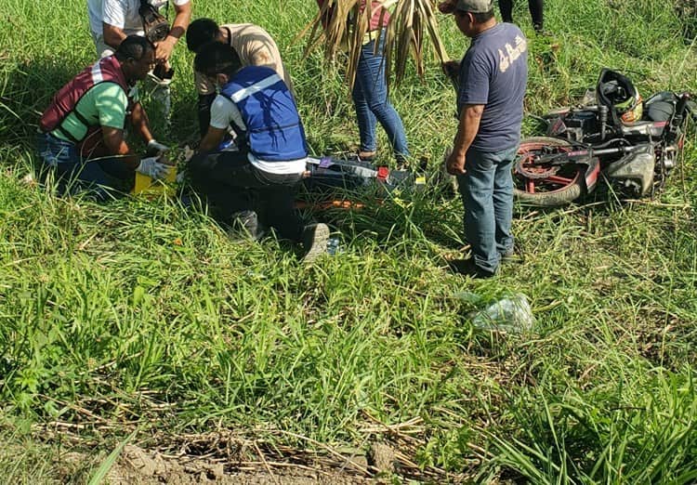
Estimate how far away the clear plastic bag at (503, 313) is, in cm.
391.2
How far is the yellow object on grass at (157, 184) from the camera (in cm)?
475.4
